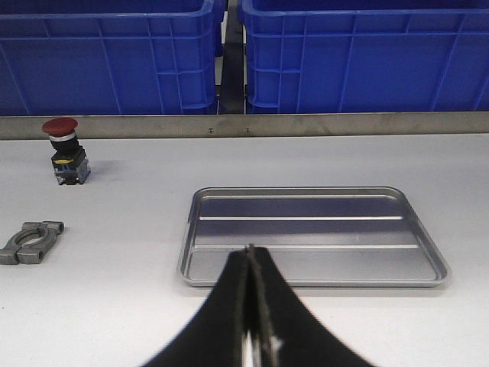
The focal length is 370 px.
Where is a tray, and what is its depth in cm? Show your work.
Pixel: (313, 228)
Edges: (186, 237), (430, 237)
Size in the image = 430 − 186 = 244 px
True size ≈ 23.3 cm
Distance = focal length × true size ÷ size in the image = 370 × 23.3 ÷ 244 = 35.3 cm
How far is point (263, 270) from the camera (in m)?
0.10
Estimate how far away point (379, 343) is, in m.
0.27
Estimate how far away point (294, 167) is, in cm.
47.9
